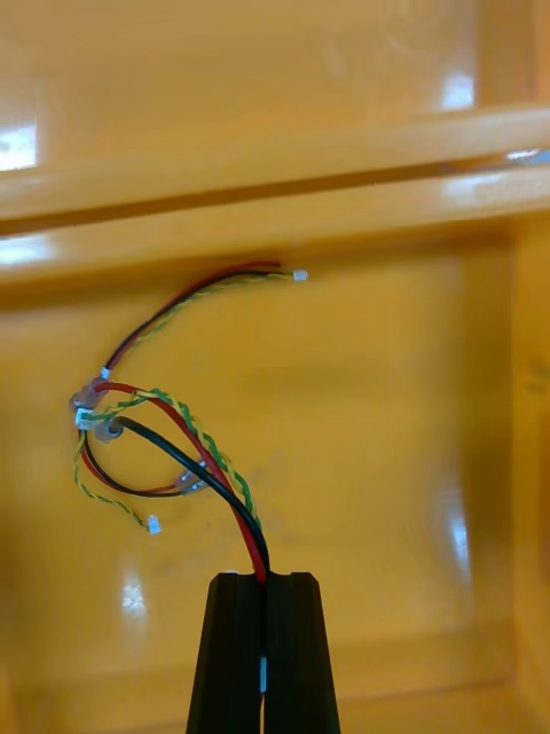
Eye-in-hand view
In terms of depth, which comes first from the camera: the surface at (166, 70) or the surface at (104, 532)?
the surface at (166, 70)
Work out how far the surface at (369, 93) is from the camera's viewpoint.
approximately 202 mm
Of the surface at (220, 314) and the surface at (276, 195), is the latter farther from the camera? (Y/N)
N
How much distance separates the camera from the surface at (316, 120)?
approximately 203 mm
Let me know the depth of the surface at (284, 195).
approximately 149 mm
